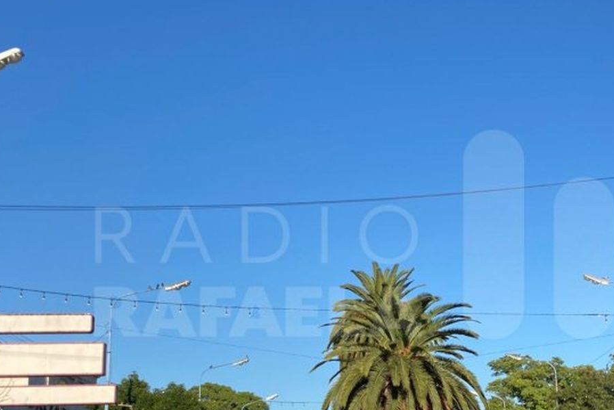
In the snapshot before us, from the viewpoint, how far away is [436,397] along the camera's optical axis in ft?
117

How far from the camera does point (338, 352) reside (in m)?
37.2

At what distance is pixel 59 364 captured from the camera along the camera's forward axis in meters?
33.0

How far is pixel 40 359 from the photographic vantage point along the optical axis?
33.1 m

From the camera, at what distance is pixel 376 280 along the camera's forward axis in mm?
39444

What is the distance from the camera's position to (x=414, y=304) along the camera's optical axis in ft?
125

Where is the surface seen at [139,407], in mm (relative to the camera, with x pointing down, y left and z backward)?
(11566, 9506, -54076)

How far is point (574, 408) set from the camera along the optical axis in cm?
5513

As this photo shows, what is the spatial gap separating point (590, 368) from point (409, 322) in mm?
27546

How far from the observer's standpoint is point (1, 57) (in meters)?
18.8

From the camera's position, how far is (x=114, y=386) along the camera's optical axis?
33.5 m

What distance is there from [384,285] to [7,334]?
14.9m

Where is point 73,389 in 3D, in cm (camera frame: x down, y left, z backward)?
(638, 805, -3304)

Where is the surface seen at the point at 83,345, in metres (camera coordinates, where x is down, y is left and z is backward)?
(4.91, 7.76, -33.36)

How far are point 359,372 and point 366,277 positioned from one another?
5212 mm

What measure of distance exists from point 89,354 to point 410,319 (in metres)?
12.5
